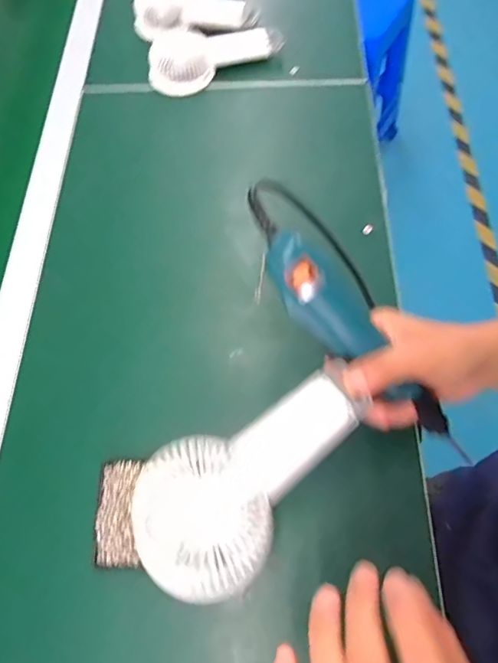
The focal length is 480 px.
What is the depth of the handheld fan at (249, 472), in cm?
32.0
